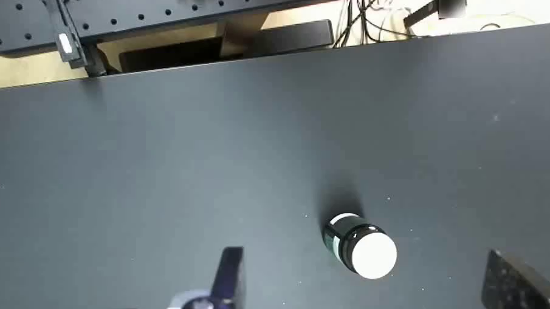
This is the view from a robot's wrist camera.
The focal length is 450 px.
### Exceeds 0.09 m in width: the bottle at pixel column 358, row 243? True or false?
False.

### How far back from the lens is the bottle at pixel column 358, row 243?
51 cm.

